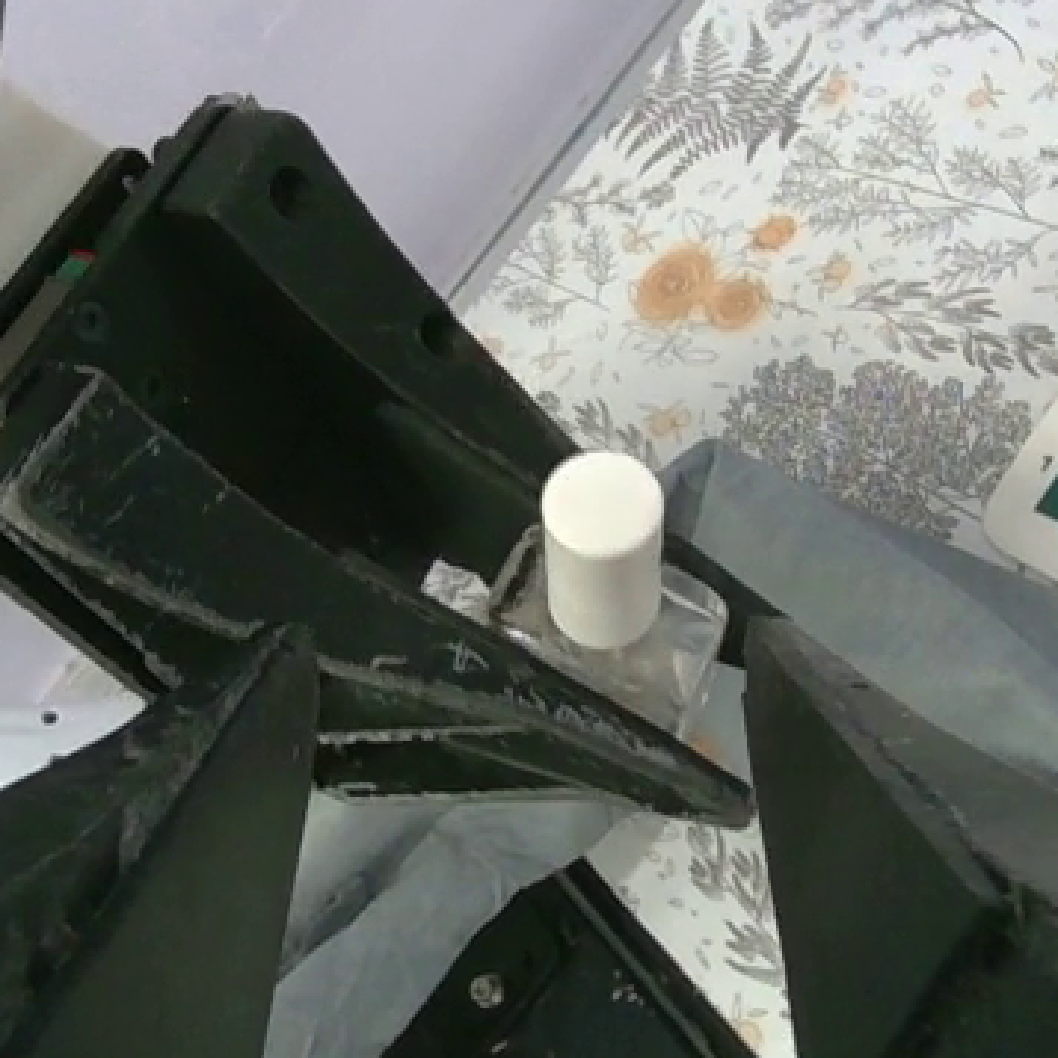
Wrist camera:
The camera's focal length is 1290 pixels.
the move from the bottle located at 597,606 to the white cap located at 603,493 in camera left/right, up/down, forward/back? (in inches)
right: 0.0 inches; up: 0.6 inches; back: 0.4 inches
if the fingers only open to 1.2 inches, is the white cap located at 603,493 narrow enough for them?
yes
